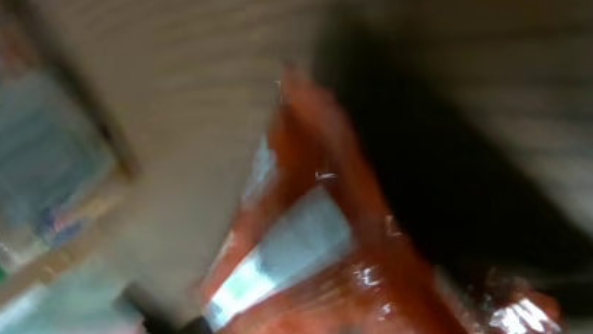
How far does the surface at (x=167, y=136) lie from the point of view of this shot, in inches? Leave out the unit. 5.6
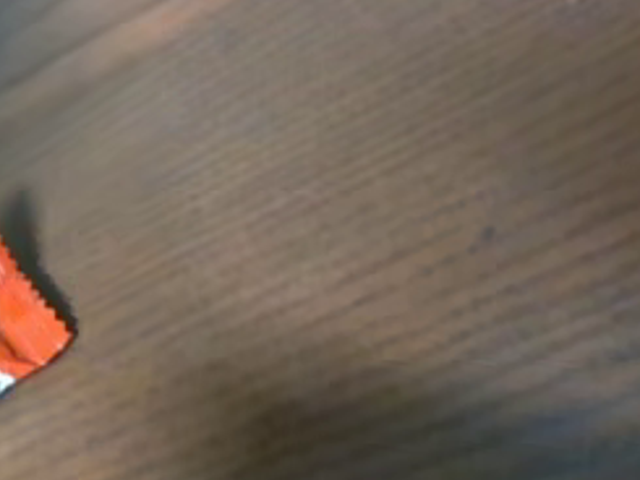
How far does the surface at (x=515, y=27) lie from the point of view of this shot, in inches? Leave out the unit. 7.6
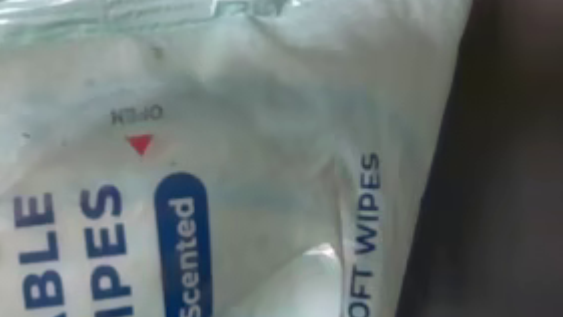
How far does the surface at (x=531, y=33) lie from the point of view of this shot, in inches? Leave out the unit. 3.7
